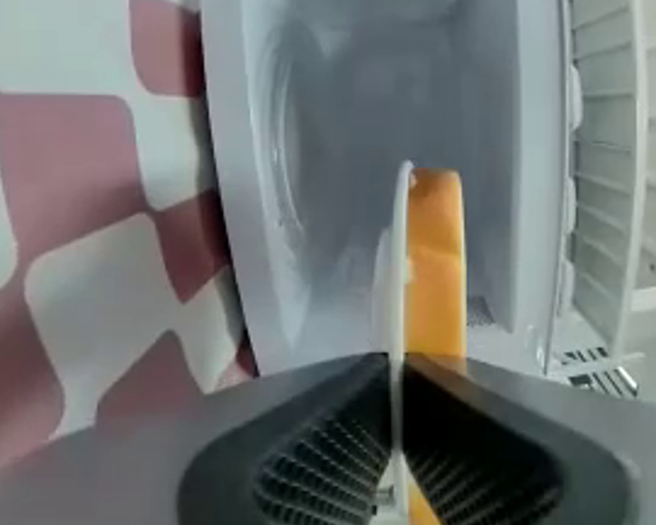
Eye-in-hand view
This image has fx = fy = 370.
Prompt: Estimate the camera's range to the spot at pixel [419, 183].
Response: 12.7 cm

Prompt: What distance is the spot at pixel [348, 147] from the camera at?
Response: 47.3 cm

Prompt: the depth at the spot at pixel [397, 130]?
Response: 45.1 cm

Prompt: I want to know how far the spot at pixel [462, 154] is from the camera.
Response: 42.4 cm

